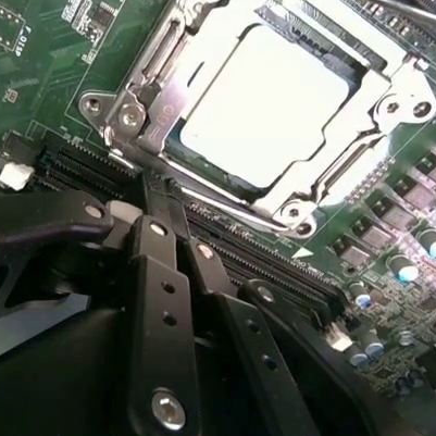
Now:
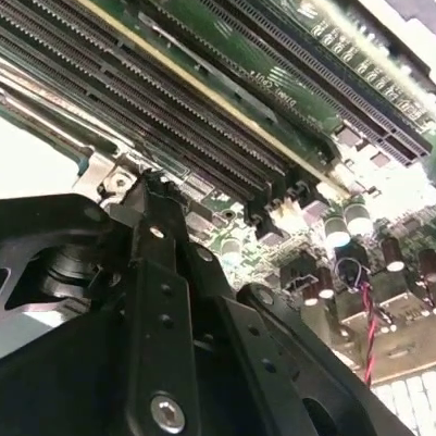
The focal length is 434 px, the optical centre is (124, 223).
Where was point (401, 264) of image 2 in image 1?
out of view
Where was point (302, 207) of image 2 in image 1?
out of view
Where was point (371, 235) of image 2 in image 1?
out of view
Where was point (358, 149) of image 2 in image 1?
out of view
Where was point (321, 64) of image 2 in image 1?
out of view
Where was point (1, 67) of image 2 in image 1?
out of view
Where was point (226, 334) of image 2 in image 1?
on the gripper
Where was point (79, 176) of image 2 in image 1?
[343, 105]
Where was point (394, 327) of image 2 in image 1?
out of view
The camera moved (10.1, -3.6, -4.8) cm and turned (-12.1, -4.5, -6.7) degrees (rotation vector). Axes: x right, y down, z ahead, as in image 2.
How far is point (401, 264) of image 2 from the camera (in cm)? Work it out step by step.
Same point in image 1: out of view, so can't triangulate
Depth by eye ~ 15.8 cm
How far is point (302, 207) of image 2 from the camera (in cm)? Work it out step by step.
Same point in image 1: out of view, so can't triangulate
Depth by eye ~ 14.0 cm
